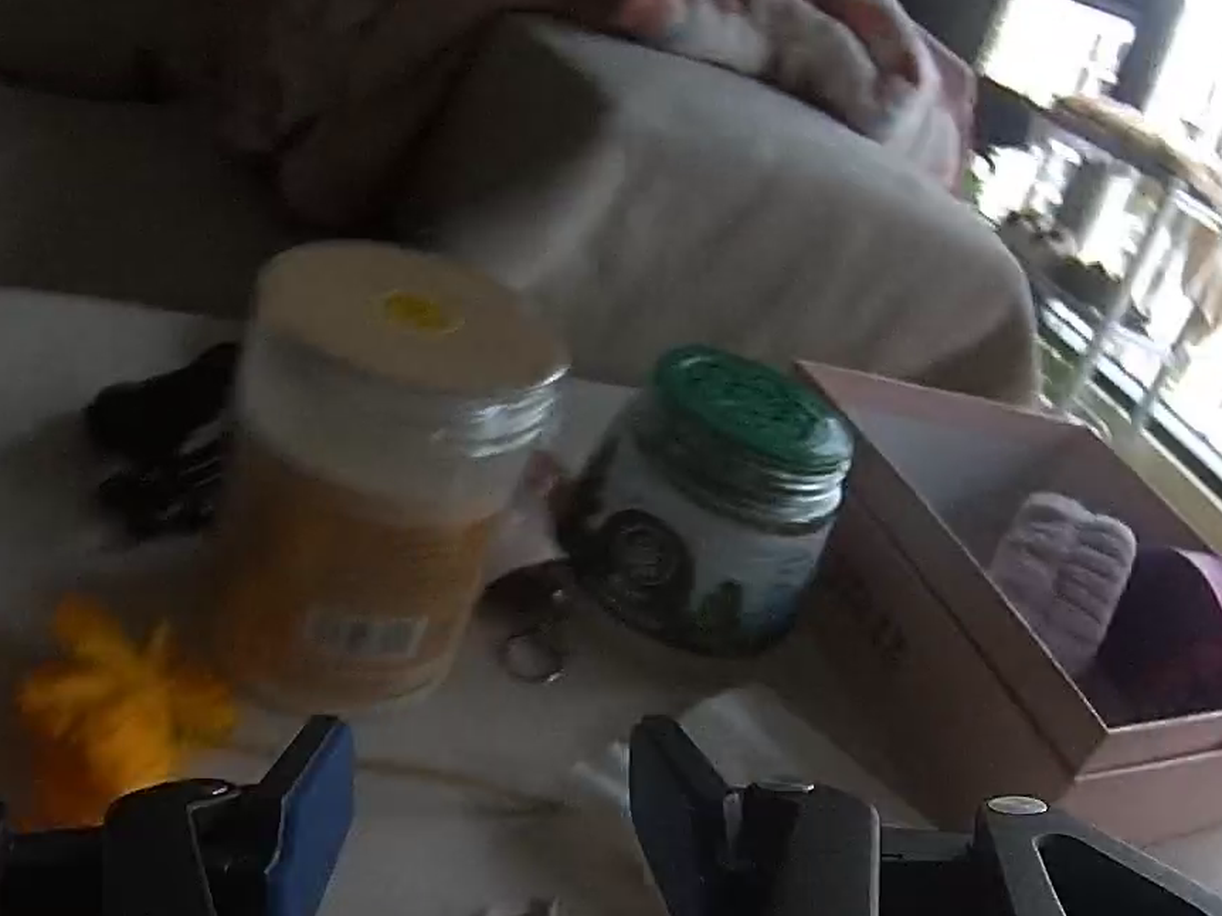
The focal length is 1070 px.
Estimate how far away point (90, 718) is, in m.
0.204
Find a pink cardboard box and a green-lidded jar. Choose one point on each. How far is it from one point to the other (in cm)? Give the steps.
Pink cardboard box: pixel (984, 713), depth ≈ 28.5 cm
Green-lidded jar: pixel (701, 509), depth ≈ 29.3 cm
Difference in the image plane ≈ 10.6 cm
Depth difference = 29.3 - 28.5 = 0.8 cm
Total distance = √(difference in the image plane² + depth difference²) = √(10.6² + 0.8²) = 10.6 cm
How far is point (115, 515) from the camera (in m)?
0.305
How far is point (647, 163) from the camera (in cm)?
41.3
